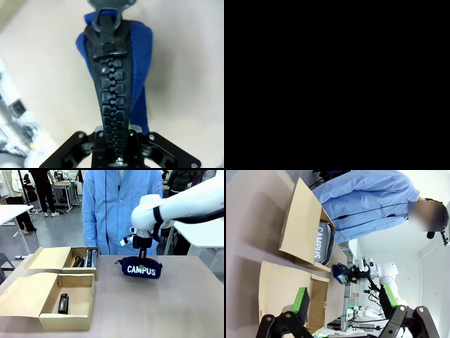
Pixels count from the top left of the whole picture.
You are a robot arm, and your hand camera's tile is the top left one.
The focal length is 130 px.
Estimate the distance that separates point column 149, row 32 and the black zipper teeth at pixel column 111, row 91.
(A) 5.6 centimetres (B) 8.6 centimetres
(A) 5.6 centimetres
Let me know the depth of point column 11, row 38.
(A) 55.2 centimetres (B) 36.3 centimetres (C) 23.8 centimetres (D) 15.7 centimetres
(C) 23.8 centimetres
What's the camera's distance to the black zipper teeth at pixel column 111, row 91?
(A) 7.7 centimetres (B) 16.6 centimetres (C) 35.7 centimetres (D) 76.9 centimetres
(A) 7.7 centimetres
